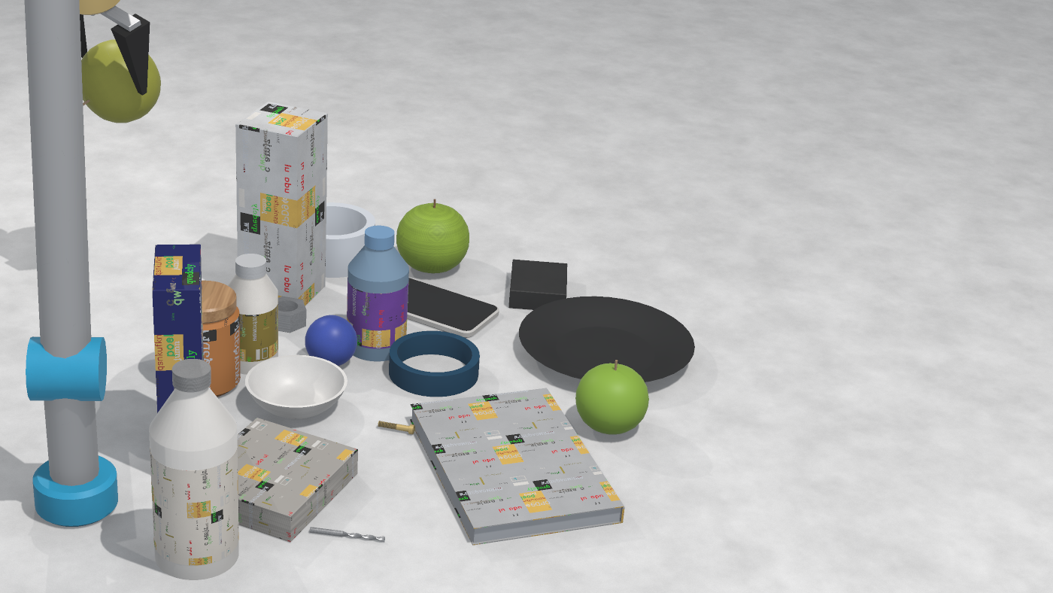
Looking from the camera, how much further away is the nut at pixel (291,314) than point (206,534) in m? Roughly is fine. Number only.
0.4
depth from camera for the bowl at pixel (295,385)
Use m. Roughly is fine. Number only.
1.6
If you measured straight from the bowl at pixel (295,385) to point (417,24) with a ruler, what would you get in m? Roughly is fine. Number only.
1.1
